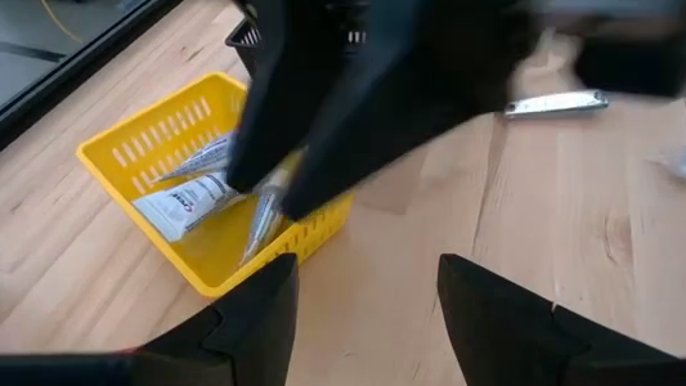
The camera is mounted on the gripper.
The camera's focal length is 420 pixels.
### need distance the surface at 377,319 to the surface at 417,158
130 millimeters.

### need distance the surface at 39,148 to the surface at 420,369
349 millimeters.

### need distance the surface at 574,214 to the surface at 354,183
209 millimeters.

### Find the depth of the surface at 551,88.
361 millimeters.

